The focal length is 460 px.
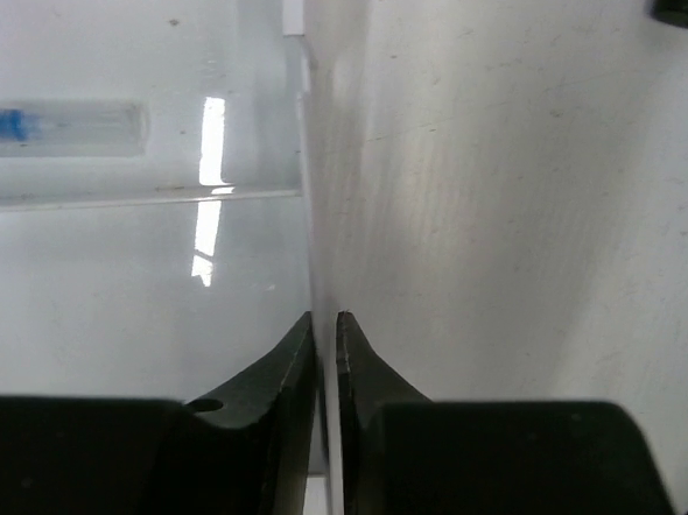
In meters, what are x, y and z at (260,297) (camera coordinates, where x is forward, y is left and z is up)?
(0.150, 0.027, -0.013)

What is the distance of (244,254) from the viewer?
14.7cm

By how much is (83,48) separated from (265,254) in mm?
79

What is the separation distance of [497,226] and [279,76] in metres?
0.082

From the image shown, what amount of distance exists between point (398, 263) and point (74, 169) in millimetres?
105

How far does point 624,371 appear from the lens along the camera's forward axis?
0.515ft

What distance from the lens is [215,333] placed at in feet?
0.501

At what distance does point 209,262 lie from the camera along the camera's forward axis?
5.80 inches

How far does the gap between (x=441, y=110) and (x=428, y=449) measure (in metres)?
0.125

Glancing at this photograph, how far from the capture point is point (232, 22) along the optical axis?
13.2 cm

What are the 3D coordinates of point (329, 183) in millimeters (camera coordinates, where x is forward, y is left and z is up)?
(142, 4, 23)

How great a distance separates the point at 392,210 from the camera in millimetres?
146

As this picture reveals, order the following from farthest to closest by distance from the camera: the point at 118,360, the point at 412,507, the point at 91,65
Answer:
the point at 118,360
the point at 91,65
the point at 412,507

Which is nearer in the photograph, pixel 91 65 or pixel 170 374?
pixel 91 65

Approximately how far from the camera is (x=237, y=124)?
13.8cm

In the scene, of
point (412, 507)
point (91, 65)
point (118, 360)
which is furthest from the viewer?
point (118, 360)

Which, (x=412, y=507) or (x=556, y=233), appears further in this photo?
(x=556, y=233)

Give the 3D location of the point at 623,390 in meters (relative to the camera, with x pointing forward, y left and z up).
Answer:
(0.159, -0.099, -0.047)

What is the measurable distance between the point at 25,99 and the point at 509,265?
0.158 meters

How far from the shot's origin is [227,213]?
0.144m

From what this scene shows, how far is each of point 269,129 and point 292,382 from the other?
0.082 m

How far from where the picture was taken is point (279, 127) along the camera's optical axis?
138mm
